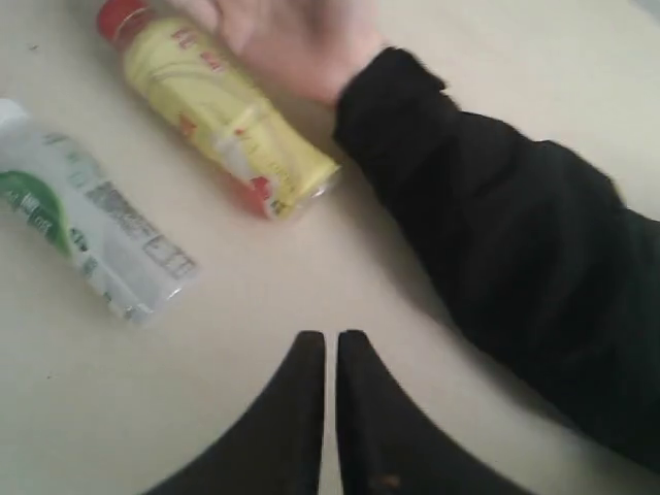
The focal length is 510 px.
Between the white bottle at (92, 222) and the yellow bottle at (226, 113), how far is it? Report lengths in millimetres.
111
How far from the camera would you say the sleeve at (517, 268) is? Report lengths in millimetres.
328
camera to point (283, 139) distance pls
Report lengths in millimetres.
356
How far from the camera would you say point (454, 27) is? Report lengths in millimetres.
470
Along the viewing direction, how far away is point (408, 452)? Report lengths in millimetres.
71
Depth estimate for the white bottle at (92, 222), please. Report lengths in millimetres.
320
What's the distance between point (408, 452) and the sleeve at (517, 268)? Report lengths in millimetres.
280
The yellow bottle at (226, 113) is how far from the camera? Report lengths in millimetres.
348
